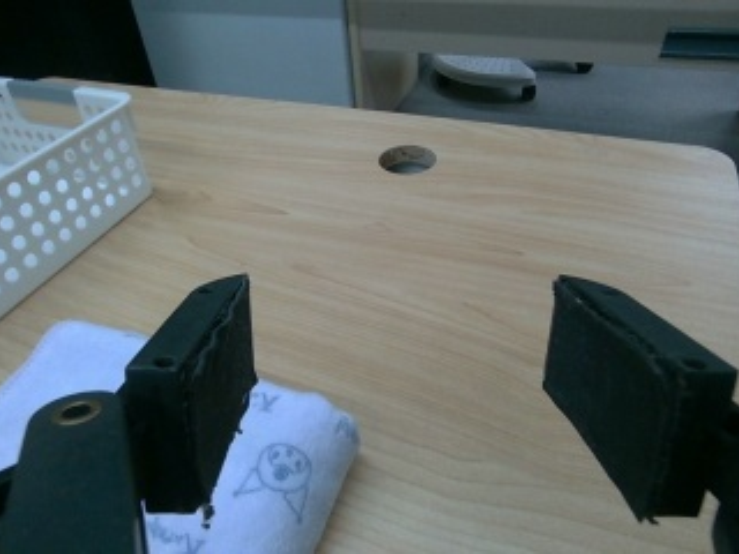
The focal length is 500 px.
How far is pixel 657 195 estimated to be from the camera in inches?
14.56

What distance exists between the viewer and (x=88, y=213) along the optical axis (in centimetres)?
35.6

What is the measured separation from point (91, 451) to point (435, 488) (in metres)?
0.19

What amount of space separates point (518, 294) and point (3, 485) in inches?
10.98

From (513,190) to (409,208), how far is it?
0.268 feet

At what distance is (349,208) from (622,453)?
0.32 metres

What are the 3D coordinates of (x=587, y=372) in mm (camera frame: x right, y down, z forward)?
(37, 16, 85)

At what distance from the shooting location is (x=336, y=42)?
1.42 m

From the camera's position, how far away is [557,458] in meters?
0.23

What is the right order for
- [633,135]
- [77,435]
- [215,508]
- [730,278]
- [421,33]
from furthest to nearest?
[633,135]
[421,33]
[730,278]
[215,508]
[77,435]

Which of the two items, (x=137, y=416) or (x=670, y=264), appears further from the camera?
(x=670, y=264)

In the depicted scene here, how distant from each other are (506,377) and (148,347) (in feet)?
0.72

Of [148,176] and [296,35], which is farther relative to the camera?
[296,35]

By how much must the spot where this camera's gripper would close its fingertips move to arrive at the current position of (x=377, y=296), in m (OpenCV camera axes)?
(-0.001, 0.004, 0.197)

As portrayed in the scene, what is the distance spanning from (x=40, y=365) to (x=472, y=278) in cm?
24.4

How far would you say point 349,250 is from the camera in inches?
13.54

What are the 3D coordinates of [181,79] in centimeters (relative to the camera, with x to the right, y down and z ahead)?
(-60.6, -63.7, 159.3)

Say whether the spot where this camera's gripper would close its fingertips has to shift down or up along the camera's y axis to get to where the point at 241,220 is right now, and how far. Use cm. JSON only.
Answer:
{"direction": "up", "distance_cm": 5.2}

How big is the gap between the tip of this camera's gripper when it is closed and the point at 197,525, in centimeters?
12.4

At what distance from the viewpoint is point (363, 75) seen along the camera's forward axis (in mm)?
1497

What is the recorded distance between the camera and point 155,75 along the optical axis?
159.4cm

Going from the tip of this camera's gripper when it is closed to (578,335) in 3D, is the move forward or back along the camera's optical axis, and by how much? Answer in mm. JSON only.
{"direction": "back", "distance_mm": 25}

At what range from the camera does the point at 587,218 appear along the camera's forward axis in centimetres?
35.5

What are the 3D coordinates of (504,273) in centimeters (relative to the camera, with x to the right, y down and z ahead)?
(8.5, -0.2, 31.8)

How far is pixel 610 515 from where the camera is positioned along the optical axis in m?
0.21

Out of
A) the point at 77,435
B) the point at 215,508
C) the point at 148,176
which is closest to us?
the point at 77,435

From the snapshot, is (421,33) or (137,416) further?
(421,33)
